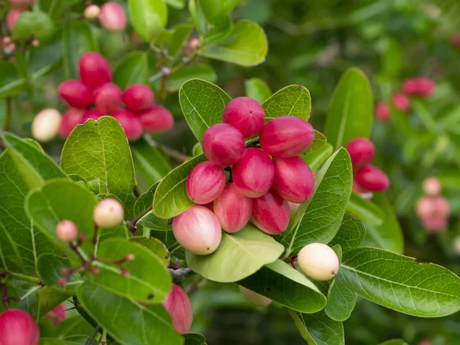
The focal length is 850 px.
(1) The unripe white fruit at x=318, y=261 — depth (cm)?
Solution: 30.3 cm
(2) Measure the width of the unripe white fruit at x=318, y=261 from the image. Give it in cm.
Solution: 1.3 cm
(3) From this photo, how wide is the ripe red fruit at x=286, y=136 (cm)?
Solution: 1.4 cm
